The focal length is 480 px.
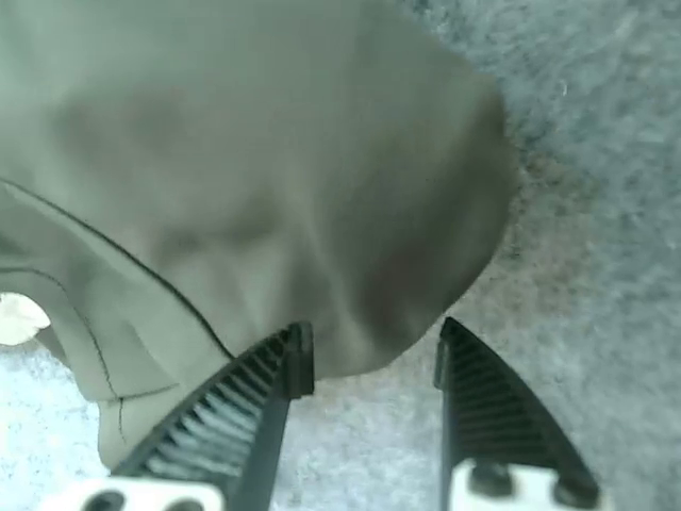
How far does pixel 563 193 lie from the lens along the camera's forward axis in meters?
0.152

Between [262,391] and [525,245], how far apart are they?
0.327 ft

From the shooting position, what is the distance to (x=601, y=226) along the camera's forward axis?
152 mm

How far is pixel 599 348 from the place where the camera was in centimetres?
16.3

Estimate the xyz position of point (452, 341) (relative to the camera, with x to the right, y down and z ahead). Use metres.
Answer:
(0.030, 0.022, 0.119)

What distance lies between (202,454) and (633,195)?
14.2cm

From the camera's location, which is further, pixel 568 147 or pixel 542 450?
pixel 568 147

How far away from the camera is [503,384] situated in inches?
4.00

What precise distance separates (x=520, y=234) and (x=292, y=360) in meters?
0.086

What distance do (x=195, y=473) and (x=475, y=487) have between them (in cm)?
4.5

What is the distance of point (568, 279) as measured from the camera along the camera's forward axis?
6.23 inches

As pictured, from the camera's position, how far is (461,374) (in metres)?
0.106

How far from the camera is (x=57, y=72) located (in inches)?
5.49

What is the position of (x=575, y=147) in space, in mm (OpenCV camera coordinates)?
(75, -32, 149)

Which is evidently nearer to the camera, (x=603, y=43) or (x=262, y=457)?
(x=262, y=457)

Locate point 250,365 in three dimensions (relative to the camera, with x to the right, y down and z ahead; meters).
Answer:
(-0.018, 0.026, 0.110)

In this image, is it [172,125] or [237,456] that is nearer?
[237,456]

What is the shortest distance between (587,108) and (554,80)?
0.013m

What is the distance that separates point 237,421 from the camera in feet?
0.306

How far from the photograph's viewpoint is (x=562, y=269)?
157 millimetres

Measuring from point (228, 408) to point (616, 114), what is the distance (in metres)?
0.137
